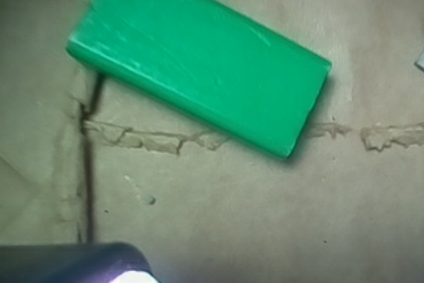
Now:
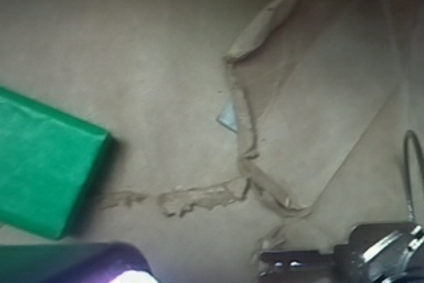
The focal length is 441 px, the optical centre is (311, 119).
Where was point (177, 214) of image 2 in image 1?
[378, 148]
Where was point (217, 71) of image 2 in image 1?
[416, 17]
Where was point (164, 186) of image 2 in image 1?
[365, 122]
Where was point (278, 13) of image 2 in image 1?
out of view
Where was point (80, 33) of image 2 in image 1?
out of view
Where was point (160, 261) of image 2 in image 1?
[358, 191]
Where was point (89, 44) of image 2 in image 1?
out of view
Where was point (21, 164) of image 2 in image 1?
[258, 85]
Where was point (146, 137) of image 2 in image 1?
[351, 75]
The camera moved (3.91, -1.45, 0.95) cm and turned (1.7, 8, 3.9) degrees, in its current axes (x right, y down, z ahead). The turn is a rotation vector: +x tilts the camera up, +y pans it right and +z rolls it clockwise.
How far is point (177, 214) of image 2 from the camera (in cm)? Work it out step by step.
Match in image 1: (378, 148)
Lens distortion: small
Corrected for the turn = (378, 148) rotated by (-1.7, -8, -3.9) degrees = (318, 158)
Shift in x = 318 − 177 = 141 px
Pixels from centre = 318 − 311 = 7 px
Depth = (focal length × move right − pixels from centre × move ahead) / shift = (441 × 3.91 − 7 × 0.95) / 141 = (1724.31 − 6.65) / 141 = 1717.66 / 141 = 12.2 cm
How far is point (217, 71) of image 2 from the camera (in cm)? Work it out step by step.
Match in image 1: (416, 17)
Lens distortion: small
Corrected for the turn = (416, 17) rotated by (-1.7, -8, -3.9) degrees = (346, 28)
Shift in x = 346 − 217 = 129 px
Pixels from centre = 346 − 311 = 35 px
Depth = (focal length × move right − pixels from centre × move ahead) / shift = (441 × 3.91 − 35 × 0.95) / 129 = (1724.31 − 33.25) / 129 = 1691.06 / 129 = 13.1 cm
